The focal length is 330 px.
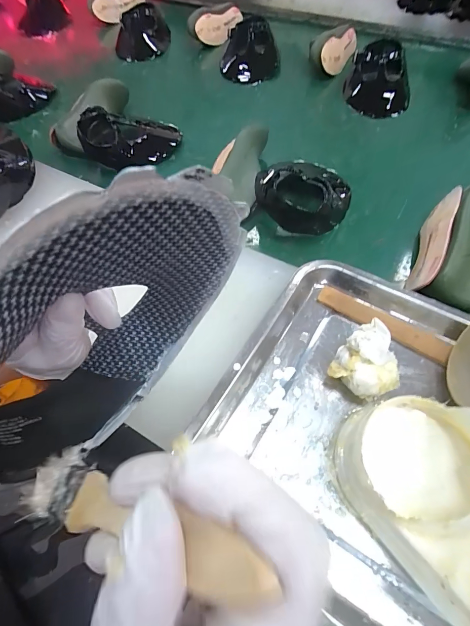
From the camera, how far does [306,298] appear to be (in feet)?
1.174

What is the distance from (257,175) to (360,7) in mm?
705

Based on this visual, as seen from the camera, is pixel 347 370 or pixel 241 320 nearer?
pixel 347 370

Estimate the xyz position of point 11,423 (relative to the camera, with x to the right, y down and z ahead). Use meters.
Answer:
(-0.135, 0.067, 0.196)

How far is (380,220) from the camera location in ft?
1.585

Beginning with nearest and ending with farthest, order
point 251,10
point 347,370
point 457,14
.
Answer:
point 347,370 < point 457,14 < point 251,10

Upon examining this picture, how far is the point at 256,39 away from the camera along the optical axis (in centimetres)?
74.3

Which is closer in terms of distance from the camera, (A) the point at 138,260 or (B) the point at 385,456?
(A) the point at 138,260

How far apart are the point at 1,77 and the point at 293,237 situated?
75.2 cm

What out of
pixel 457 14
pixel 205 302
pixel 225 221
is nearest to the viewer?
pixel 225 221

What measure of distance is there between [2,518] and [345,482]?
301 millimetres

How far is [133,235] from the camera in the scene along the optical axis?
0.135m

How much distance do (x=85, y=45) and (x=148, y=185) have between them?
4.229 ft

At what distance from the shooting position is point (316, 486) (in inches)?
10.40

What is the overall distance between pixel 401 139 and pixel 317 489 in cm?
59.0

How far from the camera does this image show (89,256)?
13.3cm

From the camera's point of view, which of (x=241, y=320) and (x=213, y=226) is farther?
(x=241, y=320)

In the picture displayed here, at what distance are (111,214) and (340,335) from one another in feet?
0.894

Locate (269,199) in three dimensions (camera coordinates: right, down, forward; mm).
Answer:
(48, -161, 461)

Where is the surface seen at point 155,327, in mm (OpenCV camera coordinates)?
(-58, 11, 238)

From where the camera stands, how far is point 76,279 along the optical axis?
0.146m

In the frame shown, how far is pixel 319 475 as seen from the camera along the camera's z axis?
0.267 m

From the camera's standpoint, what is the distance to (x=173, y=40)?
0.924 meters
